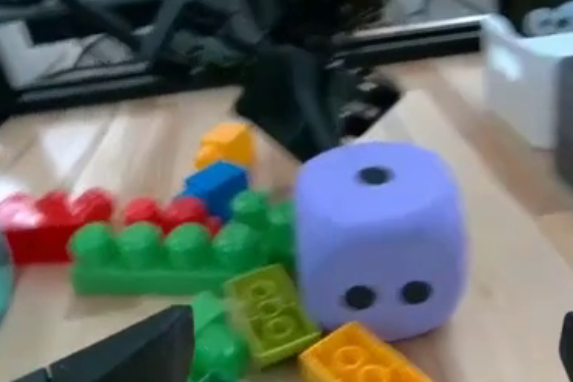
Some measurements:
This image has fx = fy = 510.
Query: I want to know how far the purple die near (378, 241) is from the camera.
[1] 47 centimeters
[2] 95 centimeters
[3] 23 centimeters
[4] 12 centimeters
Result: 3
